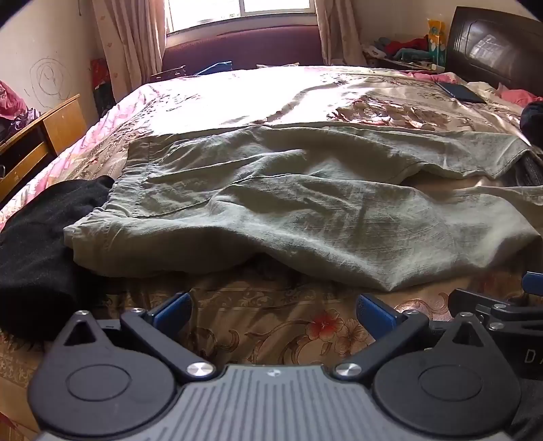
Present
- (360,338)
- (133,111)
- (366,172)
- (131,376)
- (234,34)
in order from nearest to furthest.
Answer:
(131,376), (360,338), (366,172), (133,111), (234,34)

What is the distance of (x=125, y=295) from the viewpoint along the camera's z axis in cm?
21.9

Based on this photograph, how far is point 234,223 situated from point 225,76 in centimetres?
104.0

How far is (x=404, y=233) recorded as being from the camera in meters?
0.223

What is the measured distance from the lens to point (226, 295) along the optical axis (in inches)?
8.36

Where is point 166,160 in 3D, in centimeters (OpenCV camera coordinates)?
(-15.8, -11.3, 33.9)

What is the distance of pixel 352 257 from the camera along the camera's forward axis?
207 millimetres

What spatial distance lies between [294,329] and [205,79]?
3.806ft

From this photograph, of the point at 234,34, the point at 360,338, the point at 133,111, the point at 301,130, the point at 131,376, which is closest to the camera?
the point at 131,376

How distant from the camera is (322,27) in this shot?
1.509 metres

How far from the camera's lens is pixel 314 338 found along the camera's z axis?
0.616 feet

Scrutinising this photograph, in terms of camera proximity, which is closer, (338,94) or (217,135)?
(217,135)

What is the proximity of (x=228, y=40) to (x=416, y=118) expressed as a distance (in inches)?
76.35

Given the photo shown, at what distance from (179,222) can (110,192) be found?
0.190 meters

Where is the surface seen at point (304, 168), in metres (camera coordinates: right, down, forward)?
(0.039, -0.086, 0.310)

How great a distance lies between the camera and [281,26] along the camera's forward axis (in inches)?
64.40

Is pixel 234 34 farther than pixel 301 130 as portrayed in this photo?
Yes

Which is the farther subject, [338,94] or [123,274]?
[338,94]

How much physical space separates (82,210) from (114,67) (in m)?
2.248

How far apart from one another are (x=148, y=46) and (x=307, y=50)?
1.370 m

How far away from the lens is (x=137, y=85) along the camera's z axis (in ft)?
5.490

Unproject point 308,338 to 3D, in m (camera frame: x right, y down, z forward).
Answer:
(0.028, 0.081, 0.189)

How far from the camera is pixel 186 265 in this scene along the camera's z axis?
0.199 m
